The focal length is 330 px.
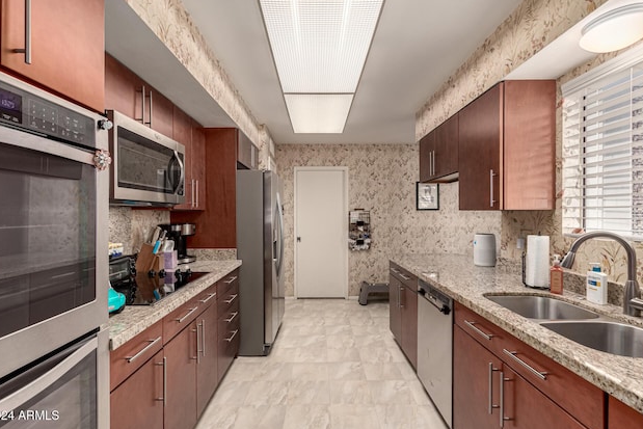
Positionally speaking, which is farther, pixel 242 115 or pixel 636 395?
pixel 242 115

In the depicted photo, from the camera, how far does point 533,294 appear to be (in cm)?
179

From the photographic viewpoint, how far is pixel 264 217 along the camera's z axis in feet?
10.2

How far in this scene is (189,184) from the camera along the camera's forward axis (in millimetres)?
2758

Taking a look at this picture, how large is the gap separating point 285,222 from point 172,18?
380cm

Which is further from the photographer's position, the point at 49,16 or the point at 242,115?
the point at 242,115

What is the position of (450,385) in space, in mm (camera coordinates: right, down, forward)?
(758, 1010, 1961)

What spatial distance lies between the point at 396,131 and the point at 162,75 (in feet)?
10.6

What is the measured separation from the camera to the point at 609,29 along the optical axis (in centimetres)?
141

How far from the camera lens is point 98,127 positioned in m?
1.07

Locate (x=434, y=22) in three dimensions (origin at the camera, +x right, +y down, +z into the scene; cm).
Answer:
(67, -114, 196)

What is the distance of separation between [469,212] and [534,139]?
1.99 metres

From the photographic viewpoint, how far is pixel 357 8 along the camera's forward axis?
1.75 m

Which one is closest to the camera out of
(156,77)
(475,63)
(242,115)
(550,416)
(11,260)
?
(11,260)

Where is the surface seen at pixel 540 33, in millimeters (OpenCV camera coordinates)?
(1118, -923, 1699)

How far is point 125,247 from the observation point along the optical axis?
229 cm

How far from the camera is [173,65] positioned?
5.98 feet

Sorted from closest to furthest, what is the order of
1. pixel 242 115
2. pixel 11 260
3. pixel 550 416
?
pixel 11 260
pixel 550 416
pixel 242 115

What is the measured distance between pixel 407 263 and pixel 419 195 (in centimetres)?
257

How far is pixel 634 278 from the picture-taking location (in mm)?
1387

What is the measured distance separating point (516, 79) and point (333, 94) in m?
1.48

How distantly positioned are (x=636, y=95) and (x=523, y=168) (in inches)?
23.8

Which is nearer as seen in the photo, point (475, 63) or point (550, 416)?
point (550, 416)
